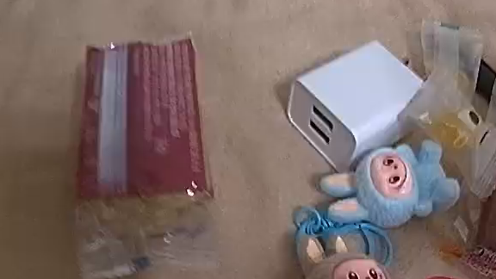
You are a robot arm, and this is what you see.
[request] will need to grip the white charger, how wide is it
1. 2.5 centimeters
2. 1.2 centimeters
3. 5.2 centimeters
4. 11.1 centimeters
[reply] 3. 5.2 centimeters
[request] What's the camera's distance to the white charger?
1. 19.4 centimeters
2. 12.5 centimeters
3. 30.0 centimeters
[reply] 1. 19.4 centimeters
